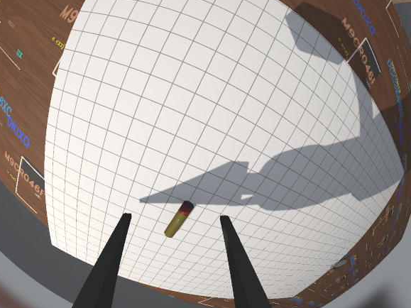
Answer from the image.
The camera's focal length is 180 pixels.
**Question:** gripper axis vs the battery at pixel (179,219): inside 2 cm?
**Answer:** Yep

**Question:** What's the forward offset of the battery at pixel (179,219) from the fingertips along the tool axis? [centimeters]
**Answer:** ~0.6 cm

